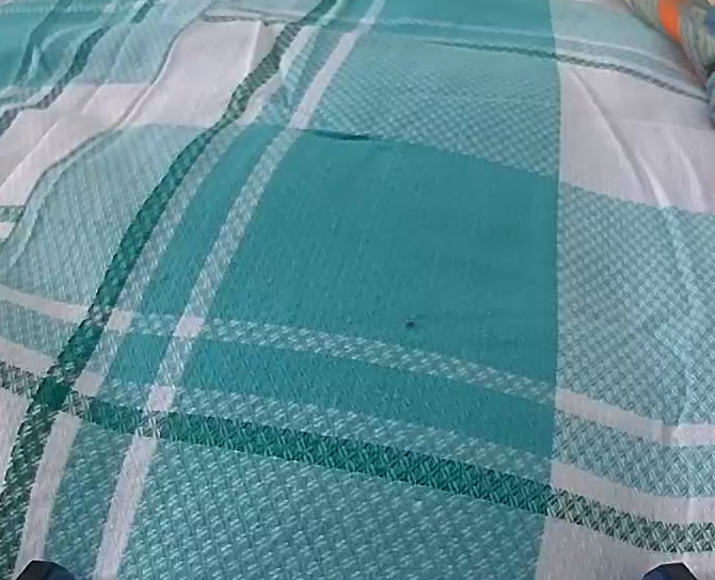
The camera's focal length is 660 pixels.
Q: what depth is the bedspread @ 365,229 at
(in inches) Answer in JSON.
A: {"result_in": 5.5}
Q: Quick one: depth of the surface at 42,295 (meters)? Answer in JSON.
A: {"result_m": 0.125}
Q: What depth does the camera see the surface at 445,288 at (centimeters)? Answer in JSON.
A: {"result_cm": 12.7}
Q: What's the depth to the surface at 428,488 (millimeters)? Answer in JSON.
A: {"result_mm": 94}
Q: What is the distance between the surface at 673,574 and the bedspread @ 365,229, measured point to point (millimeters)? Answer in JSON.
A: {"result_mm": 92}
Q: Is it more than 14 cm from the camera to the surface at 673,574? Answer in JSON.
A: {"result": false}
